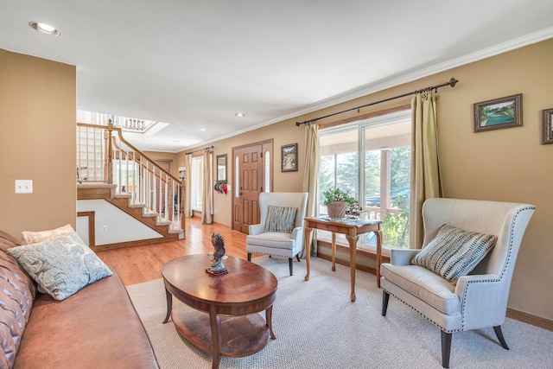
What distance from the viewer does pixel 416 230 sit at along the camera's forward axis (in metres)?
2.67

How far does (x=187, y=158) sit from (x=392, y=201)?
6.89 metres

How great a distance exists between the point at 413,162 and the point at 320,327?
1983 mm

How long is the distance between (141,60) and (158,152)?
7283 millimetres

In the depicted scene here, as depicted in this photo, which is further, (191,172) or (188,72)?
(191,172)

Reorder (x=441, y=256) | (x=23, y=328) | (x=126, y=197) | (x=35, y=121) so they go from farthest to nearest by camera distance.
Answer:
1. (x=126, y=197)
2. (x=35, y=121)
3. (x=441, y=256)
4. (x=23, y=328)

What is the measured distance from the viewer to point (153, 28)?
1992mm

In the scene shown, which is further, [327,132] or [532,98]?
[327,132]

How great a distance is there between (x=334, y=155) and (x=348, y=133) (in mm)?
393

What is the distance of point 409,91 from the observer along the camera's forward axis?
9.51ft

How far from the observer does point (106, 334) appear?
119 centimetres

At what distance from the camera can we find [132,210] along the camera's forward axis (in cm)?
464

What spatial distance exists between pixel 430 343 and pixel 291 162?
10.6 ft

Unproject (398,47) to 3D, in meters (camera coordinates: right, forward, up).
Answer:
(1.13, 2.28, 1.26)

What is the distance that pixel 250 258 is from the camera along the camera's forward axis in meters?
3.52

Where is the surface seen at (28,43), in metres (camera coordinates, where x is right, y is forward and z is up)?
(-2.20, 2.20, 1.25)

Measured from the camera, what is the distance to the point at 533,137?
2107 mm

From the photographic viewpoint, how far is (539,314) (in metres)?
2.08

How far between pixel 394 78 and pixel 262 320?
2971mm

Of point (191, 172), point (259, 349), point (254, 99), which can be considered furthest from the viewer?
point (191, 172)

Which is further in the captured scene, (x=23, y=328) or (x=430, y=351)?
(x=430, y=351)

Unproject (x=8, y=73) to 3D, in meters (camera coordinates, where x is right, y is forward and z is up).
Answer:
(-2.49, 2.29, 1.03)

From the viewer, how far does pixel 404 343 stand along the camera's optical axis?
185cm
